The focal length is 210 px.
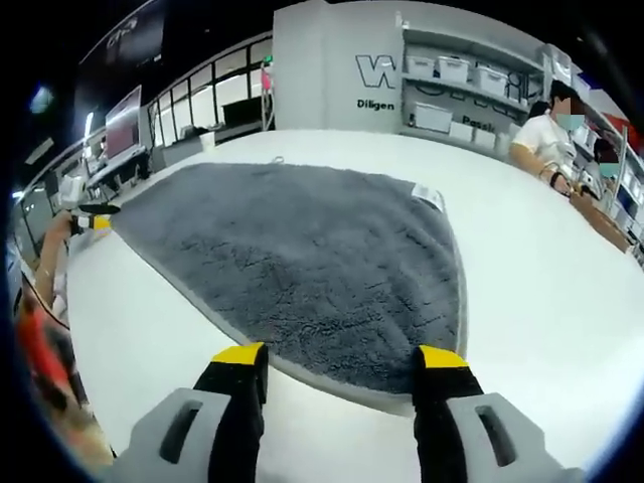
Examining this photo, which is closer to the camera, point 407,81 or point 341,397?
point 341,397

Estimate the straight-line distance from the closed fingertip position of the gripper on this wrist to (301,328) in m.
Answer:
0.033

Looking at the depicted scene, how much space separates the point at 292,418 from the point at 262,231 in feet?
0.596

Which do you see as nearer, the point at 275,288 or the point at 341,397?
the point at 341,397

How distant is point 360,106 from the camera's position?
217.8 cm

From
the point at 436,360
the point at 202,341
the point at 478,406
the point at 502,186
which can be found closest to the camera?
the point at 478,406

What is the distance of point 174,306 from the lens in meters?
0.144

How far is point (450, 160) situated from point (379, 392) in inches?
25.99

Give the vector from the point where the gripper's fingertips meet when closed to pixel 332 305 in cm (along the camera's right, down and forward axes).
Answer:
(-1.2, -1.7, 2.1)

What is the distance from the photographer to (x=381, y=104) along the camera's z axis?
2075 millimetres

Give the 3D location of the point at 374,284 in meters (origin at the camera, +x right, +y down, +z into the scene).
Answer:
(0.033, 0.026, 0.163)

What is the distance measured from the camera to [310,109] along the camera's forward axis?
2.299 m

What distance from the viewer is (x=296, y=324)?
137 millimetres

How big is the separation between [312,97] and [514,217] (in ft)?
9.055

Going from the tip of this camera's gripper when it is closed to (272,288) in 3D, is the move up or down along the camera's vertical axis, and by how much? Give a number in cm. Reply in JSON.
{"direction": "up", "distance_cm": 2.6}

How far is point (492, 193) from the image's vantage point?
351 mm

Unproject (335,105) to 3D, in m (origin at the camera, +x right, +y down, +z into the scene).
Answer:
(0.031, -1.837, 2.231)

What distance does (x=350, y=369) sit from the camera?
0.365 feet

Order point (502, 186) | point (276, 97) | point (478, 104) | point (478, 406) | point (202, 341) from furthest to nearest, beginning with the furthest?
point (276, 97), point (478, 104), point (502, 186), point (202, 341), point (478, 406)

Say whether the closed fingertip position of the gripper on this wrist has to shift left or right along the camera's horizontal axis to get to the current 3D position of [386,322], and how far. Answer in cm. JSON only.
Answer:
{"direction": "right", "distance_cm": 2.5}

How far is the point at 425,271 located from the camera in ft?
0.560

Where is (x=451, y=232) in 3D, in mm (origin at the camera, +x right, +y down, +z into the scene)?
(134, -21, 215)

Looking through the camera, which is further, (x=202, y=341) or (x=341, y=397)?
(x=202, y=341)

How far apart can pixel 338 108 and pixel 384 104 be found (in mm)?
585

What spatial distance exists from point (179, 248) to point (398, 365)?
251 mm

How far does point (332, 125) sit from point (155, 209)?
263.2 cm

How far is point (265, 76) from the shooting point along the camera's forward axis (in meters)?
1.949
